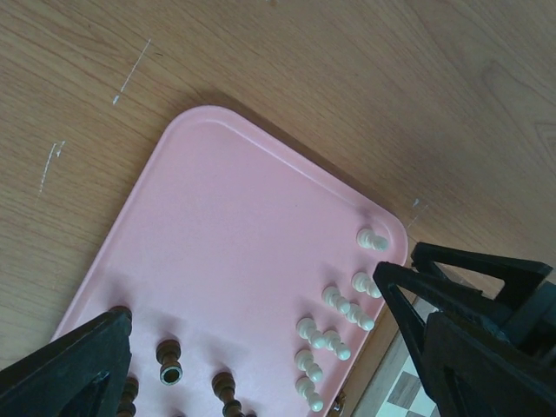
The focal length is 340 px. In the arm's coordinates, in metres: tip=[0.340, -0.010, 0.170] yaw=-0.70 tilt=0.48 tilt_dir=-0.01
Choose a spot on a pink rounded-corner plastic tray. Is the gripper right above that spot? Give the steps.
Pink rounded-corner plastic tray: at (230, 236)
Spot straight below the gripper: (195, 231)
Error right in the picture: about 0.024 m
Error up in the picture: about -0.006 m
Picture right, in the arm's axes = (cos(yaw), sin(yaw)) = (cos(-0.70), sin(-0.70)) = (0.765, -0.644)
Picture up, in the arm's axes = (-sin(yaw), cos(yaw)) = (0.644, 0.765)
Move = error right * picture right + error up * picture up = 0.024 * (0.765, -0.644) + (-0.006) * (0.644, 0.765) = (0.014, -0.020) m
Goal = tip + move = (0.340, -0.010) + (0.014, -0.020) = (0.354, -0.030) m
Distance to move = sqrt(0.014^2 + (-0.020)^2) = 0.024 m
Lined up (within 0.02 m)? 0.024 >= 0.02, so no
